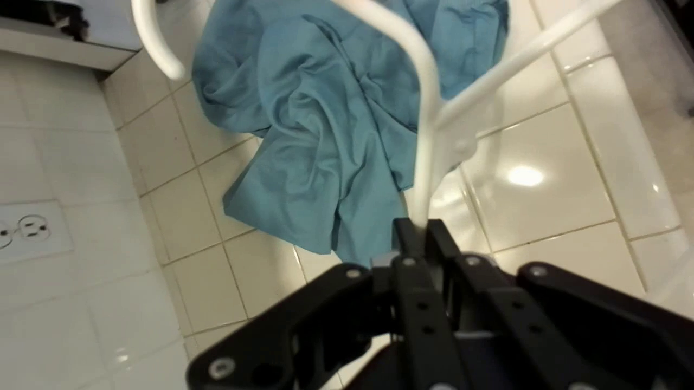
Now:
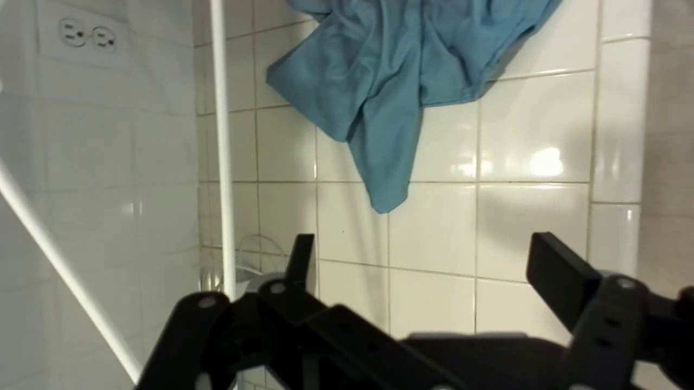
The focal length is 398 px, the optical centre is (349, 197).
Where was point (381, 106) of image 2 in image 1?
[357, 204]
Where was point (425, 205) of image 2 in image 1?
hidden
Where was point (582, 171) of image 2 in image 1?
[603, 210]
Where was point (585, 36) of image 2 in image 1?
[546, 70]
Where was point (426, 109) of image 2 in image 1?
[406, 192]
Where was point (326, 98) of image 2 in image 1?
[294, 213]
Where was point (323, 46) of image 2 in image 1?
[275, 162]
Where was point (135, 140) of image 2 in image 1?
[97, 324]
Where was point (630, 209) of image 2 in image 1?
[675, 236]
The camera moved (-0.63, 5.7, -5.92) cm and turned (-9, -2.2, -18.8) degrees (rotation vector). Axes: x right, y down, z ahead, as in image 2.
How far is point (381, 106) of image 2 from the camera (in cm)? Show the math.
In image 1: (357, 204)
Lens distortion: small
With the camera's turn undone = (357, 204) rotated by (9, 2.2, 18.8) degrees = (380, 147)
Shift in y = 147 - 106 = 41 px
Pixels from centre = 147 - 197 = -50 px
Depth = (focal length * move down - pixels from centre * move ahead) / shift = (398 * 5.7 - (-50) * (-5.92)) / 41 = (2268.6 - 296) / 41 = 1972.6 / 41 = 48.1 cm
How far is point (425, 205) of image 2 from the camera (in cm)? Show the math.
In image 1: hidden, so can't triangulate
Estimated depth ~ 49.2 cm
